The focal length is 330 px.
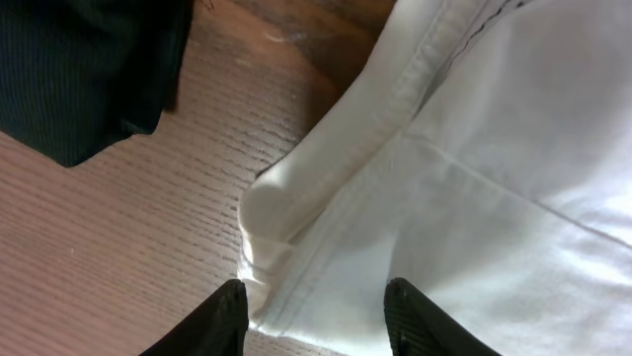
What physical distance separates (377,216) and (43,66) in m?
0.095

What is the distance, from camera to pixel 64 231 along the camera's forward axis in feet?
0.442

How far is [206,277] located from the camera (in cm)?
13.2

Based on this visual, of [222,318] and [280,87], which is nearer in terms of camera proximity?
[222,318]

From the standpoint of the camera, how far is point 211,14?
102mm

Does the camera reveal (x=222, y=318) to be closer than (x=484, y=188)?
Yes

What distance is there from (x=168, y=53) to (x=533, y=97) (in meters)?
0.109

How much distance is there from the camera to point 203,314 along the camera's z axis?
70 millimetres

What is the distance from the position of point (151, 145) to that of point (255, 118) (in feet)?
0.134

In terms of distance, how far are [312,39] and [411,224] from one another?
0.066 meters

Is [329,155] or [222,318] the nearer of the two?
[222,318]

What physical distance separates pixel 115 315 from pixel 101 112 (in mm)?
102

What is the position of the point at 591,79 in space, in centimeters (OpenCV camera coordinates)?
(7.5, -2.7, 8.8)

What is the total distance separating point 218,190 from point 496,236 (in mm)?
96

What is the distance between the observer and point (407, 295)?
0.263 ft

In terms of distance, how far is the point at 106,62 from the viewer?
8.1 centimetres

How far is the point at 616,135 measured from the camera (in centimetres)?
9.0

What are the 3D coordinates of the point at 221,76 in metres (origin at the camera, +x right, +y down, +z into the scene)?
(-0.031, -0.033, 0.108)

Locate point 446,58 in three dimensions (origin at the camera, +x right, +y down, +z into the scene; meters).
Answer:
(0.037, -0.034, 0.092)

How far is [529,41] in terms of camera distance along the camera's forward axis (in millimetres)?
88

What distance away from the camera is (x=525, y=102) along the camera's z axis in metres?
0.093
